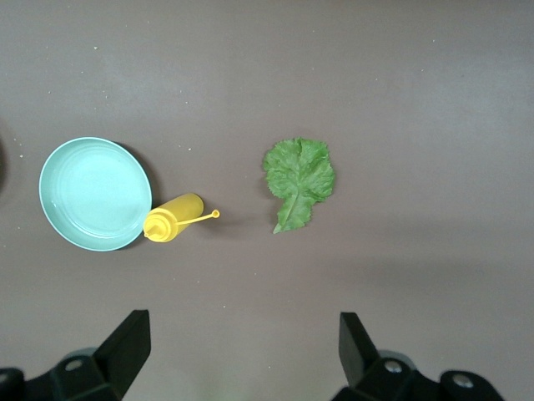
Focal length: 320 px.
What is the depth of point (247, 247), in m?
0.58
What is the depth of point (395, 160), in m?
0.54
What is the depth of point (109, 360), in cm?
11.3
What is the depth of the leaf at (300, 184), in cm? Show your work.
Real size ≈ 14.3 cm
Opposite edges: (293, 138), (307, 221)
Size in pixels = sqrt((307 - 293)^2 + (221 - 138)^2) = 84 px
Depth = focal length * real size / size in pixels = 320 * 14.3 / 84 = 54.5 cm
